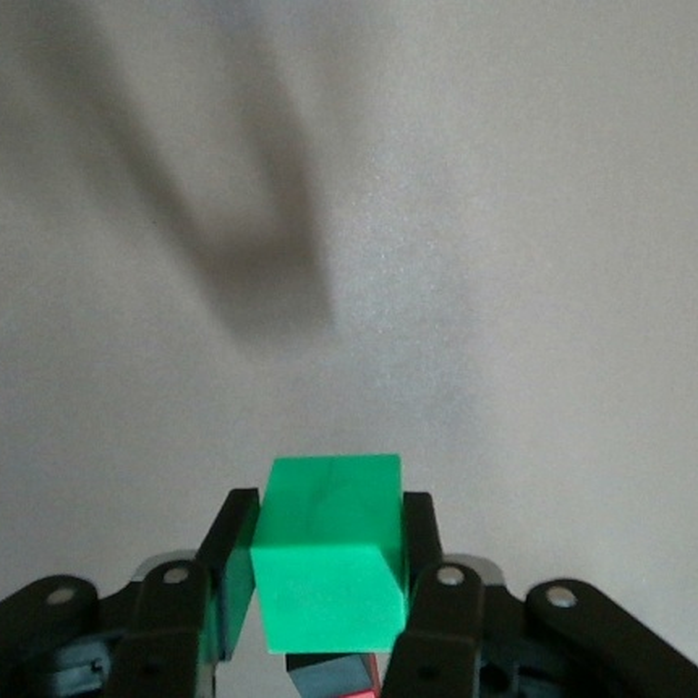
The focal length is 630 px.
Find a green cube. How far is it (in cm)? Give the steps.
Location: (324, 554)
Opposite edges: (325, 457), (332, 650)
Size in the image = √((332 - 325)² + (650 - 457)²) = 193 px
Actual size ≈ 4.4 cm
Distance from the camera = focal length × actual size / size in the image = 630 × 4.4 / 193 = 14.4 cm
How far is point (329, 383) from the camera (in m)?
0.248
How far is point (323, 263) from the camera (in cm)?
21.9
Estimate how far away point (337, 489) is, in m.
0.149
